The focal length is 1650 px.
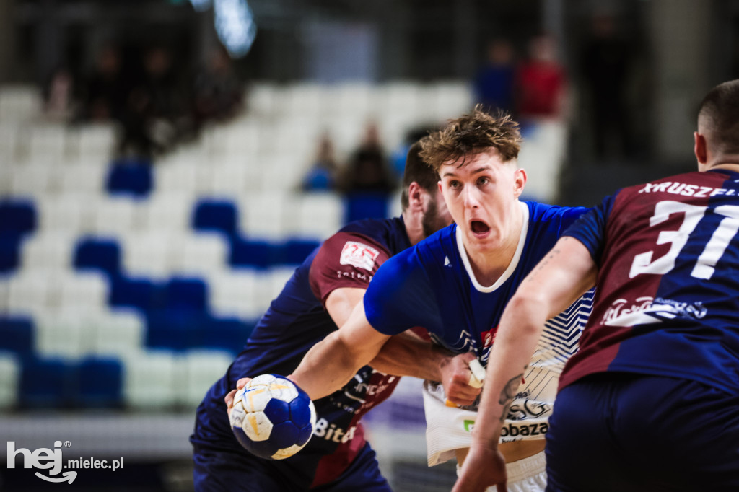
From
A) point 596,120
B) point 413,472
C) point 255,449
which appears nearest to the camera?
point 255,449

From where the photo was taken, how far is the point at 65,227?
64.0ft

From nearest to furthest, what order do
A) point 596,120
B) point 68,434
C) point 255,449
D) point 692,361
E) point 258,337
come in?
point 692,361, point 255,449, point 258,337, point 68,434, point 596,120

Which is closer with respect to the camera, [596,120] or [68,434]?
[68,434]

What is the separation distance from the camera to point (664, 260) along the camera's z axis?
4430mm

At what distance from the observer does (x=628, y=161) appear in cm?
2058

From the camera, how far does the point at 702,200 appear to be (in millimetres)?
4566

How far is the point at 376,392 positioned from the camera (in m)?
7.09

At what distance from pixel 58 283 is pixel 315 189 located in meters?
3.39

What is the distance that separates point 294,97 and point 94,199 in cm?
445

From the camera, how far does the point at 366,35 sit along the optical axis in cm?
2645

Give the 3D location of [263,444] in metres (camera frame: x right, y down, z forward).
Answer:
(-0.36, 0.68, 5.66)

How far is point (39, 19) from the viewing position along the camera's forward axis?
27344mm

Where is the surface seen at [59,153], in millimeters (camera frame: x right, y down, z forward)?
(-4097, -1226, 21781)

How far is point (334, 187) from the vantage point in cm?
1930

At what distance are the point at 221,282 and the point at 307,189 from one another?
2576 mm

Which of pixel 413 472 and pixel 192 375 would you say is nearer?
pixel 413 472

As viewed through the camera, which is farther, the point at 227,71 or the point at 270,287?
the point at 227,71

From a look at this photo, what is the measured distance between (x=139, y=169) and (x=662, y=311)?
664 inches

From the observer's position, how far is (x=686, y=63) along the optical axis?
945 inches

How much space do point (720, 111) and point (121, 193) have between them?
52.0ft

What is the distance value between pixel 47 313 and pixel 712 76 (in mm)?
11197

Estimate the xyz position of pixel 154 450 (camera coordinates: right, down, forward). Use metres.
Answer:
(-1.89, 1.80, 14.48)
